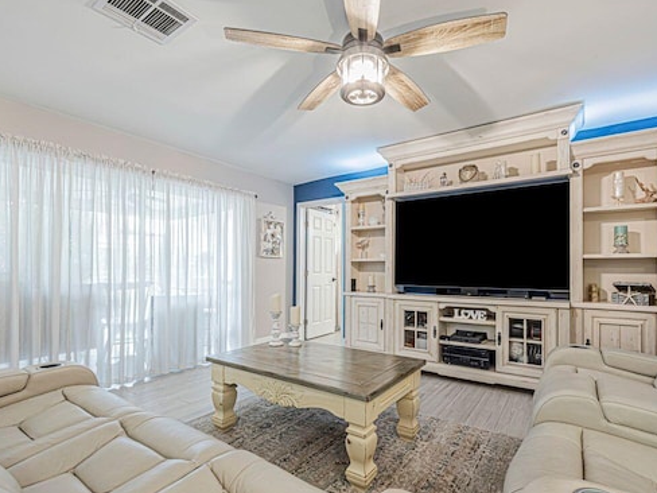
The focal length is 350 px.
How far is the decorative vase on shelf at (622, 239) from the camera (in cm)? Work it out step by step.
Endpoints: (621, 224), (621, 253)
Physical size ≈ 25.8 cm
Apparent size = 253 - 224 = 29 px
Depth = focal length · physical size / apparent size = 350 · 25.8 / 29 = 311.4 cm
